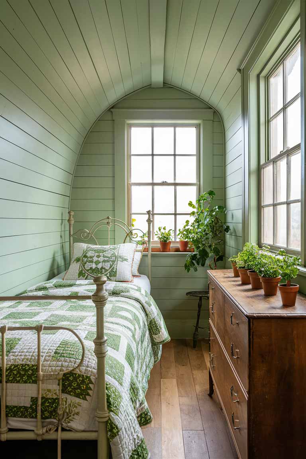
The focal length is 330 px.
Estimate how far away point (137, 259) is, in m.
3.326
